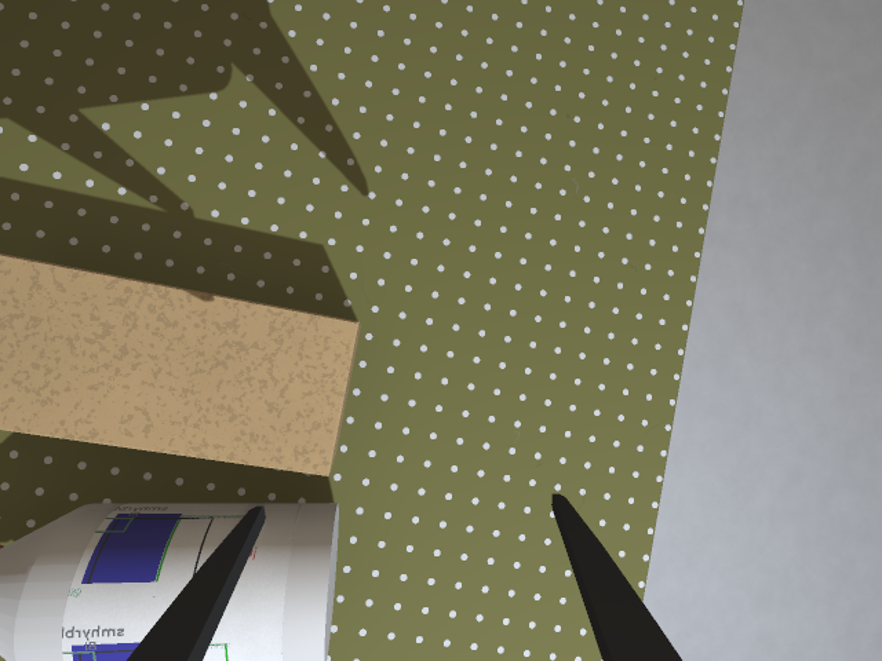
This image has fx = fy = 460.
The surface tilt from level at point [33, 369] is 0°.
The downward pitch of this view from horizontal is 81°.
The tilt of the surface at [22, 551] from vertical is 31°.
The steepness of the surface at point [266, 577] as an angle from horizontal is 27°.
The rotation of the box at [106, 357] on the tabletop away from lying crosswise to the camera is 10°.
